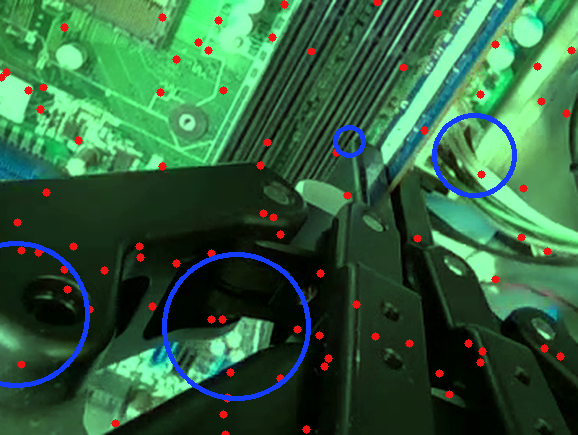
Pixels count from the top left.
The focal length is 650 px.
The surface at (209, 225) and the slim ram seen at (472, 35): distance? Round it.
8 cm
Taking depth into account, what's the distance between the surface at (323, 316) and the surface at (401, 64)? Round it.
11 cm
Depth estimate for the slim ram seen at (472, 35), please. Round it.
14 cm
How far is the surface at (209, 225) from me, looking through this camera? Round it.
10 cm
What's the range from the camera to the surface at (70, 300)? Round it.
7 cm
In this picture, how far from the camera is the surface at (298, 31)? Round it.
18 cm
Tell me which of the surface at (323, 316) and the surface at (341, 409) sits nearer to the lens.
the surface at (341, 409)
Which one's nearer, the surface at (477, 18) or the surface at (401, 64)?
the surface at (477, 18)
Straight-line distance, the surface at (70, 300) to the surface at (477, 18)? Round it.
10 cm
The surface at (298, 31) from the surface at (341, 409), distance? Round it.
13 cm
